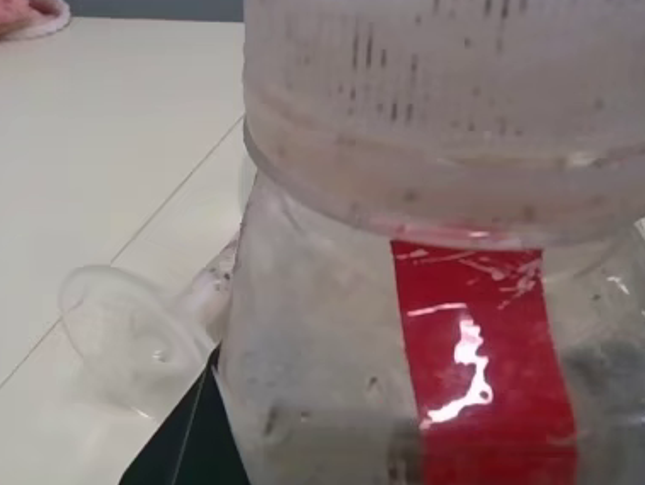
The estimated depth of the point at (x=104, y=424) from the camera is 10in.
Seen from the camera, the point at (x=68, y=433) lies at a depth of 9in.
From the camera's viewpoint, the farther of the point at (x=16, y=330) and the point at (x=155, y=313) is the point at (x=16, y=330).
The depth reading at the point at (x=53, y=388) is 10in.
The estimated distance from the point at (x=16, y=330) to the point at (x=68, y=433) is 3in.
